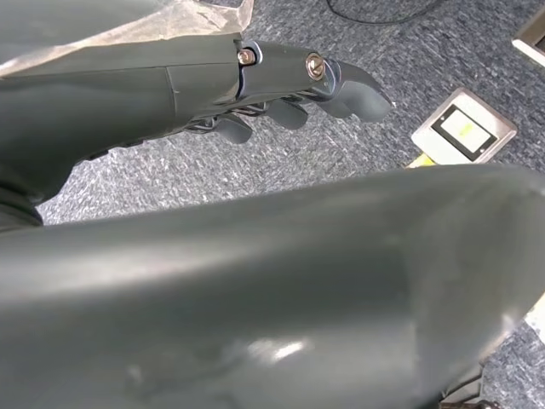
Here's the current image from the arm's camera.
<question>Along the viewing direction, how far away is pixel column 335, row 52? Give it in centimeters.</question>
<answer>68.7 cm</answer>
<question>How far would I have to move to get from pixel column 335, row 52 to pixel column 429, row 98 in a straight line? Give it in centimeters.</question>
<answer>19.7 cm</answer>
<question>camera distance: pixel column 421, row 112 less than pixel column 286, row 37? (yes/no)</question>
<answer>Yes</answer>
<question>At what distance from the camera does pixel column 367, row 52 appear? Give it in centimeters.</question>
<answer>66.2 cm</answer>
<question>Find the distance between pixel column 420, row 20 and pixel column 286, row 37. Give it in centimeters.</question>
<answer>25.2 cm</answer>
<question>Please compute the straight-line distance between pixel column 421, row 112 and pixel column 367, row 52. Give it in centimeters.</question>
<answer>15.3 cm</answer>
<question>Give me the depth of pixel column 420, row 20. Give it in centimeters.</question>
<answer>63.0 cm</answer>
